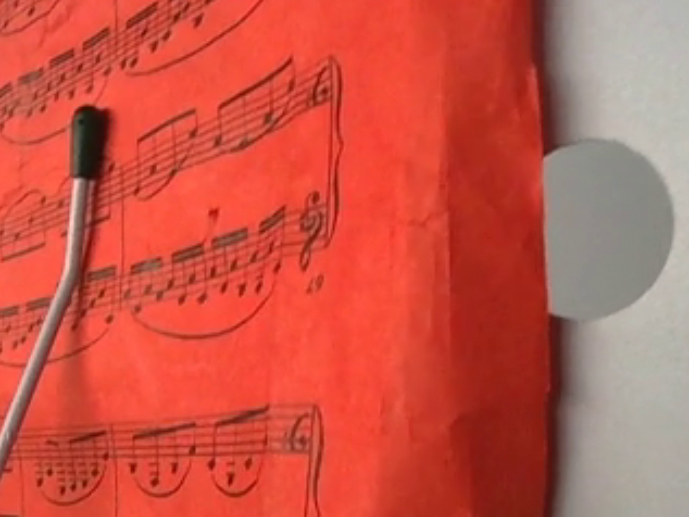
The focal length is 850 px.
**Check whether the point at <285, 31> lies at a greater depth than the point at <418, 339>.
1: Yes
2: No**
1: Yes

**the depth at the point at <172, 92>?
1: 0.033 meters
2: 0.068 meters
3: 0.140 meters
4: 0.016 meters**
3: 0.140 meters

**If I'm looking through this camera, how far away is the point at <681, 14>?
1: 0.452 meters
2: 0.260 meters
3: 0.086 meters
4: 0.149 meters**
3: 0.086 meters

